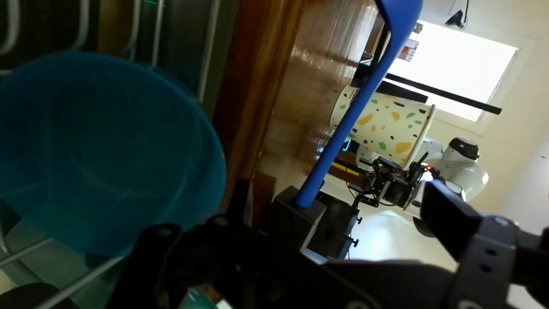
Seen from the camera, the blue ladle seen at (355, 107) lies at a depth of 0.268 meters.
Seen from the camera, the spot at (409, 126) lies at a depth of 0.363 meters.
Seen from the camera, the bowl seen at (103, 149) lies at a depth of 0.212 meters.
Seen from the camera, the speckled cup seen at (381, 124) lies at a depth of 0.376 meters.
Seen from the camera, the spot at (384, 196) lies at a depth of 0.934 meters.
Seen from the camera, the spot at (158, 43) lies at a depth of 0.202 meters.
